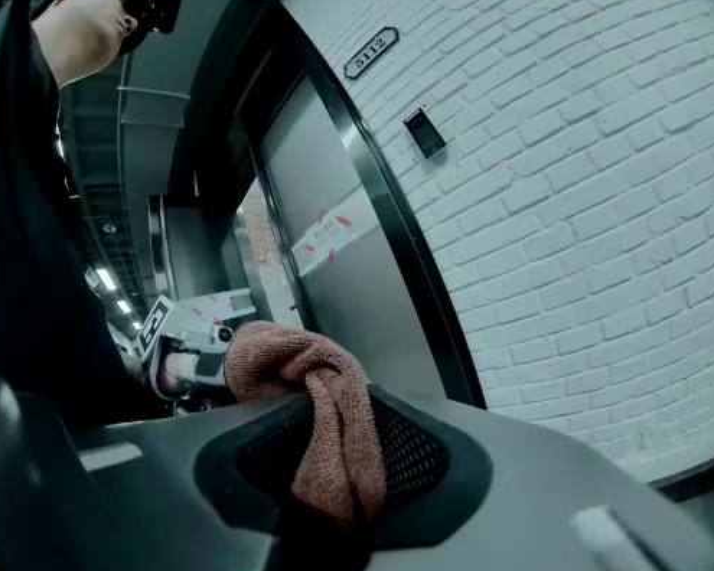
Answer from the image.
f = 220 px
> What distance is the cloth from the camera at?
~10 cm.
